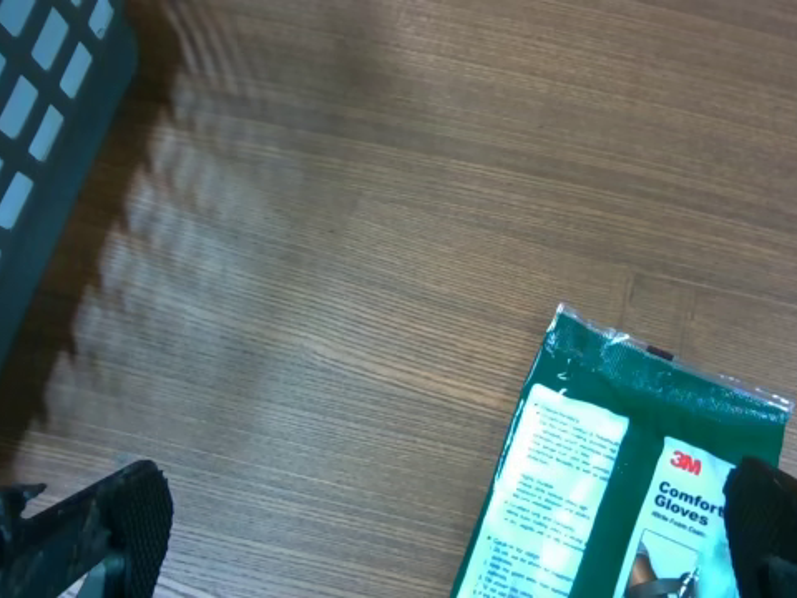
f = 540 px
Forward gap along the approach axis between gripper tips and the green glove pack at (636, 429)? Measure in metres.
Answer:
0.15 metres from the fingertips.
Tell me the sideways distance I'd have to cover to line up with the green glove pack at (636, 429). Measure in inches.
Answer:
4 inches to the right, roughly.
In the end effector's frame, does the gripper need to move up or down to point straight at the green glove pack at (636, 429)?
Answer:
You'd move down.
